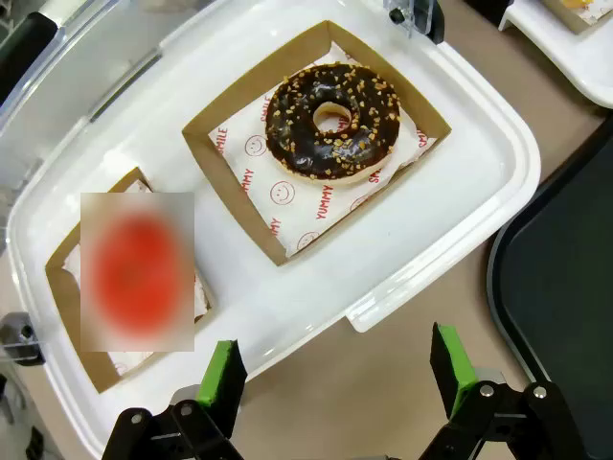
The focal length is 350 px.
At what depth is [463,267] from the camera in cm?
22.3

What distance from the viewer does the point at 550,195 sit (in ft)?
0.696

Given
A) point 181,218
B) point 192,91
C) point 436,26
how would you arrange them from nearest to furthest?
1. point 436,26
2. point 181,218
3. point 192,91

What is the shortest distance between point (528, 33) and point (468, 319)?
0.779 feet

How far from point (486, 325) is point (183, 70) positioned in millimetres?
334

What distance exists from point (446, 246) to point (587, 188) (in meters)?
0.138

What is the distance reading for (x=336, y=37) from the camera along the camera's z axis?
0.771 feet

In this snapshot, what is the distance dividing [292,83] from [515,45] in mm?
203

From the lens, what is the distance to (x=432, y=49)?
0.732ft

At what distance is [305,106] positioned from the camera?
22.0 centimetres

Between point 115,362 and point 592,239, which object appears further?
point 115,362

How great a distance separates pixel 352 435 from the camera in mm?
222

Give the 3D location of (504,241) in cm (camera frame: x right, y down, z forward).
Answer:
(13.7, 0.4, 21.4)

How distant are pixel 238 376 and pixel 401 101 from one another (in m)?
0.207

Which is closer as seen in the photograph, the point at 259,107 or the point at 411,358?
the point at 411,358

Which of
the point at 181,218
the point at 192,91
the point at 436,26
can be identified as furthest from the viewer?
the point at 192,91

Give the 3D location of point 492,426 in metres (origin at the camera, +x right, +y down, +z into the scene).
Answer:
(0.057, 0.059, 0.085)

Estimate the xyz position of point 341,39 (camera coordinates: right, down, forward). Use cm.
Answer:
(2.7, -14.8, 23.4)

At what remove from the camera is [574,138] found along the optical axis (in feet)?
0.702

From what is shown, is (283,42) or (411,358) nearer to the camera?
(411,358)

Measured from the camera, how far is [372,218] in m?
0.236

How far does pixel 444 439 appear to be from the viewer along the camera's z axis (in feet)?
0.237

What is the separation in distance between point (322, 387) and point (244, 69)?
10.39 inches
